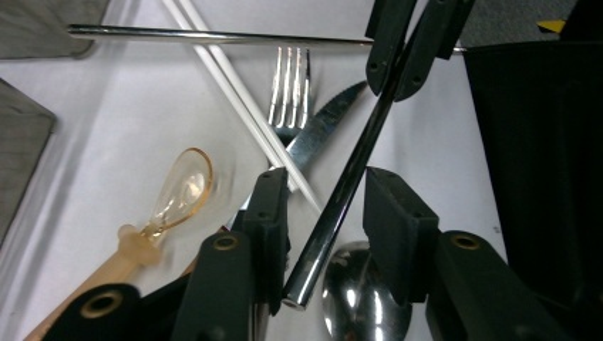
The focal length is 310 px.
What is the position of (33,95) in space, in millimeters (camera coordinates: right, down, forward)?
(-177, -50, 202)

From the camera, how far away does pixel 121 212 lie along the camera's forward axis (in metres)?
0.16

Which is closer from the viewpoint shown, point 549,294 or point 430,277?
point 430,277

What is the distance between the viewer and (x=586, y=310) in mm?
163

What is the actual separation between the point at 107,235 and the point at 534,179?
0.26 metres

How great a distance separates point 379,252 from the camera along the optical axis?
0.302 ft

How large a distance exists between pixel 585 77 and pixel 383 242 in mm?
270

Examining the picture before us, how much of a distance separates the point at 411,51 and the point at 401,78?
0.01m

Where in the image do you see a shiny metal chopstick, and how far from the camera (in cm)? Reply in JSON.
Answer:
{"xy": [342, 192], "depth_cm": 9.4}

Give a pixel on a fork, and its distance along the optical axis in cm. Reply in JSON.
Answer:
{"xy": [287, 85], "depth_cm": 18.2}

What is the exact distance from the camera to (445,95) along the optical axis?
0.17m

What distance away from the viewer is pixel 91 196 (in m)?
0.17

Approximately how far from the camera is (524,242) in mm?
187

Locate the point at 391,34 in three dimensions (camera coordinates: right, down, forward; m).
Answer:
(0.031, -0.047, 0.107)

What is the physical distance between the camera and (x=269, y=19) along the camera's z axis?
0.21 meters

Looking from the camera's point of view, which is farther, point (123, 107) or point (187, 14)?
point (187, 14)

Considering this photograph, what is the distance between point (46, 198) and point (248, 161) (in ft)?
0.38

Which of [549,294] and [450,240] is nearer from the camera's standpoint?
[450,240]

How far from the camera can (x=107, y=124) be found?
0.612ft

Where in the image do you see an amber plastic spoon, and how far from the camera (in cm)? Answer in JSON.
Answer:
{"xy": [178, 192], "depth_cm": 16.3}
